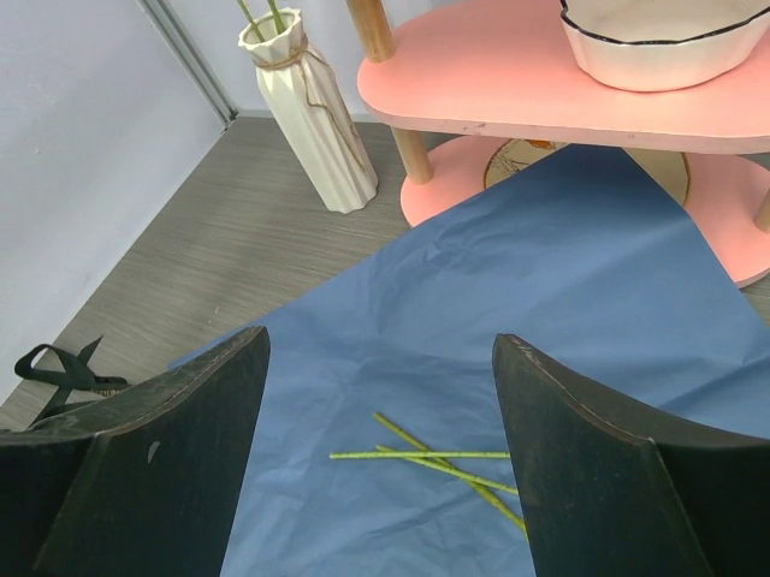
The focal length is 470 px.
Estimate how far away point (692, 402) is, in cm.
38.0
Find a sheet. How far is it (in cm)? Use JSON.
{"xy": [573, 257], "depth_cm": 43.7}
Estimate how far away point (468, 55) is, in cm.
41.3
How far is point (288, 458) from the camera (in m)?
0.46
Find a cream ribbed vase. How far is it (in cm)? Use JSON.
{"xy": [297, 83], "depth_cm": 48.1}
